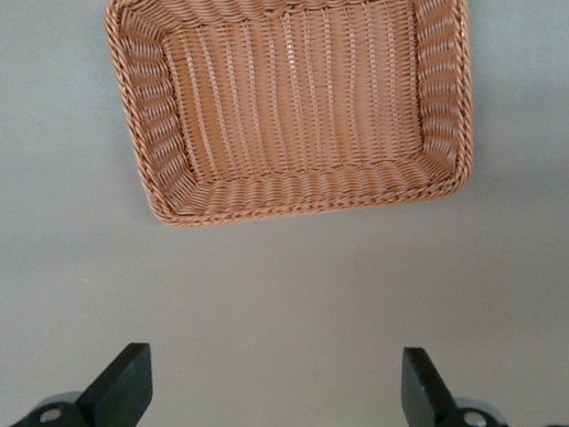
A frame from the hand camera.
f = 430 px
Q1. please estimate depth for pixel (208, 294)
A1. That's 22.2 inches.

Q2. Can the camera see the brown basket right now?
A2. yes

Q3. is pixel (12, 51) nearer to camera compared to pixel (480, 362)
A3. yes

